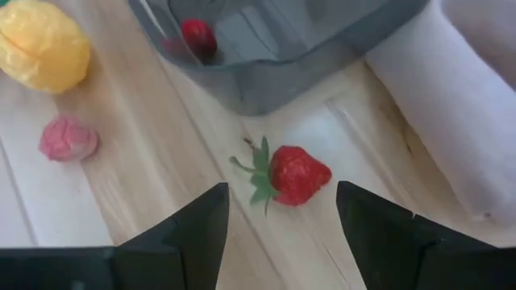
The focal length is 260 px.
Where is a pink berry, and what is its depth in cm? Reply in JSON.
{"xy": [69, 138], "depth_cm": 15.1}
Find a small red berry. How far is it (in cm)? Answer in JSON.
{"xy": [198, 35], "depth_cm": 15.6}
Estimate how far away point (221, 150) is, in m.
0.16
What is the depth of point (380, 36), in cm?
13.9
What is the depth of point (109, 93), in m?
0.18
